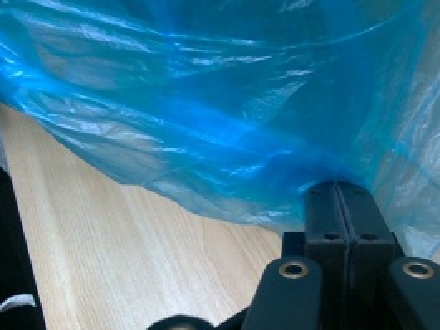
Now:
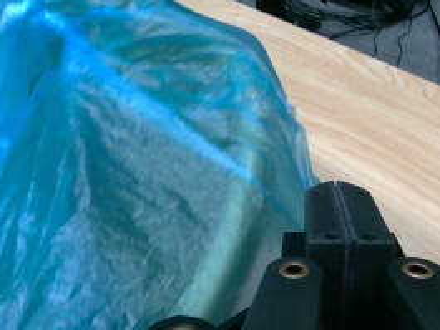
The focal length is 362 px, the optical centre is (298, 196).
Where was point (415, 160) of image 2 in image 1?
out of view
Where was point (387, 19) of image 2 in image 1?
out of view
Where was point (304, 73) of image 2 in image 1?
out of view
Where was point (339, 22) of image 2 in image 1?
out of view
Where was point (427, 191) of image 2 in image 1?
out of view
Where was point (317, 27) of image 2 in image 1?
out of view
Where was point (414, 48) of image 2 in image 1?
out of view
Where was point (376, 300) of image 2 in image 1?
on the gripper
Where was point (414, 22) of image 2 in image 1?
out of view
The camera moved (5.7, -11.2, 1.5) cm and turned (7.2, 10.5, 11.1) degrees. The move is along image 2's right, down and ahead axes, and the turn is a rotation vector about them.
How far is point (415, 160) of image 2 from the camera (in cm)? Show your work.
Match in image 1: out of view, so can't triangulate
Depth ≈ 34.3 cm
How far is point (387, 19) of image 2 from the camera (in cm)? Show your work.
Match in image 1: out of view, so can't triangulate
Depth ≈ 152.4 cm
